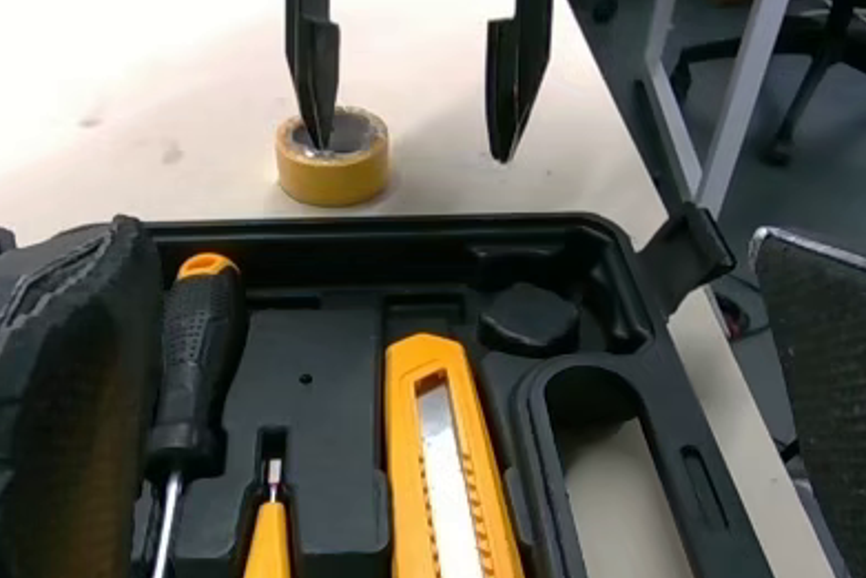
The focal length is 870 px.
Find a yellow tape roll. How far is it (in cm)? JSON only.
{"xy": [344, 173], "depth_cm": 33.7}
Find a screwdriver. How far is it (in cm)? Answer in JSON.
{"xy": [207, 315], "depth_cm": 25.2}
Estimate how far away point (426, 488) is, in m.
0.213
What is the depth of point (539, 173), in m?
0.367
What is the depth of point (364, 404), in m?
0.236
